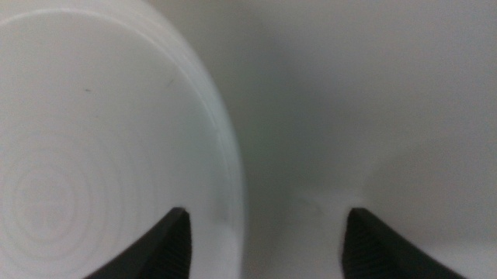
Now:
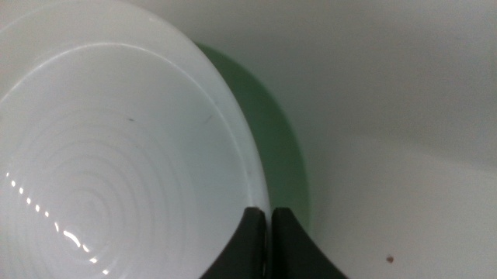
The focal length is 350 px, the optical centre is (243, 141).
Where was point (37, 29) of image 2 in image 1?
out of view
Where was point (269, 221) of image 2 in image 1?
on the gripper
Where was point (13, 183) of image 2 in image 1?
out of view
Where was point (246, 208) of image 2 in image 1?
on the gripper
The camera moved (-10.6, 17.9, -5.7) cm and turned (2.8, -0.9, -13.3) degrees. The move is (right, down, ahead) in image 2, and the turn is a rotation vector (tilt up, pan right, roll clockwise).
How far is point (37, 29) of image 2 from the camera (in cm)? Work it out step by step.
Match in image 1: out of view, so can't triangulate
Depth: about 14.7 cm
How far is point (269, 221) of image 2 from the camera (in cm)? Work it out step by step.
Match in image 1: it moves with the camera, so can't triangulate
Depth: about 13.8 cm
